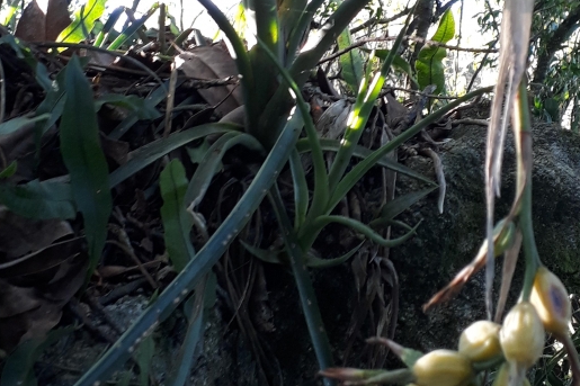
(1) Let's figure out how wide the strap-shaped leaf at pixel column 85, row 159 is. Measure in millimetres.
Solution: 38
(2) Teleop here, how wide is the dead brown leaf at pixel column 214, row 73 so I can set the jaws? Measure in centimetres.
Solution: 4.9
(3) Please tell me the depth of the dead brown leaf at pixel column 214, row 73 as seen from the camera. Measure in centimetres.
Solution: 132.8
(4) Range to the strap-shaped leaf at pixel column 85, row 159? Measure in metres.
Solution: 1.134
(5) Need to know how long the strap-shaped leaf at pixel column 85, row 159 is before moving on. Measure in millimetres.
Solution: 194
